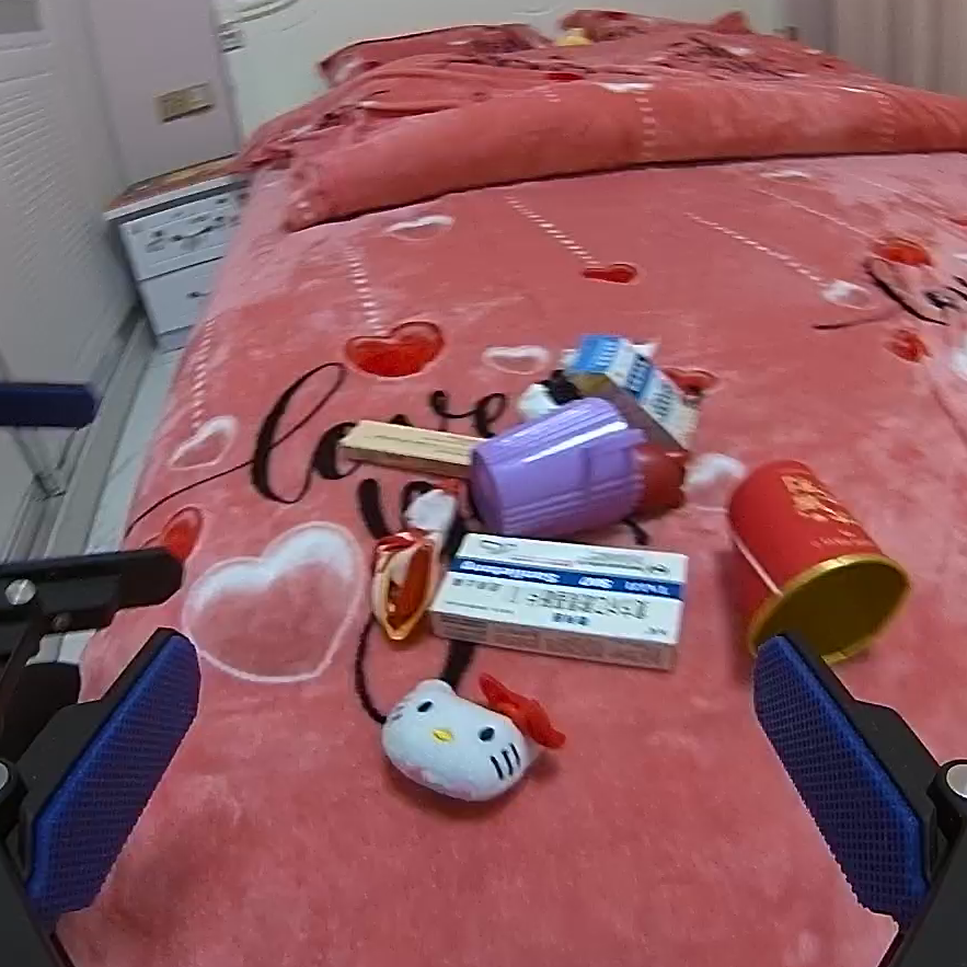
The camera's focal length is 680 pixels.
Would the cup be in the half of this photo touching the neighbouring image if the neighbour went on the right?
yes
From the camera's view, is the claim 'the plush is not right of the cup' mistaken?
no
